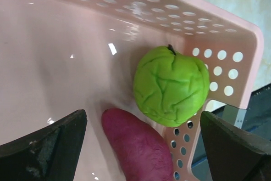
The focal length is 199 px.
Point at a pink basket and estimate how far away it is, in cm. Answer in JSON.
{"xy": [36, 63], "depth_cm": 15.5}
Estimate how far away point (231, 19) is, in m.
0.133
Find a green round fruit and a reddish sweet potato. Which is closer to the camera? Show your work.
Green round fruit: at (171, 86), depth ≈ 15.4 cm
Reddish sweet potato: at (141, 155), depth ≈ 17.5 cm
Compare the depths: 15.4 < 17.5
Closer: green round fruit
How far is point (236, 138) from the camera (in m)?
0.091
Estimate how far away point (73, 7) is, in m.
0.158
